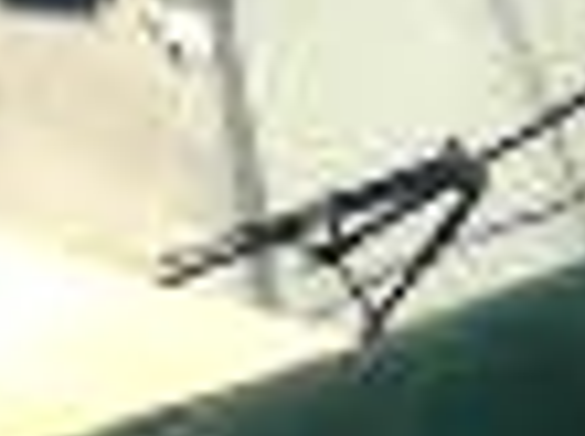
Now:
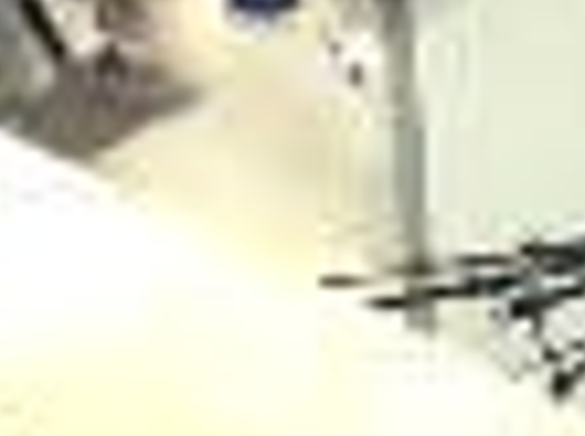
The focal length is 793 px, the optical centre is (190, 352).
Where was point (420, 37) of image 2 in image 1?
[237, 10]
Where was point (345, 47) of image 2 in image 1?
[165, 29]
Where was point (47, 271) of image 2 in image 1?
out of view
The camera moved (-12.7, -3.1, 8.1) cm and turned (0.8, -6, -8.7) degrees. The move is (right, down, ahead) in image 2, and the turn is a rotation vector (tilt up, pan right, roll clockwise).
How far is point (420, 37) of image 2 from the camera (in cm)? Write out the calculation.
Same point in image 1: (237, 10)
Lens distortion: too large to triangulate
Estimated depth ≈ 214.3 cm
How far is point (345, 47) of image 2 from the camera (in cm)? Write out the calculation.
Same point in image 1: (165, 29)
Lens distortion: too large to triangulate
Estimated depth ≈ 212.2 cm
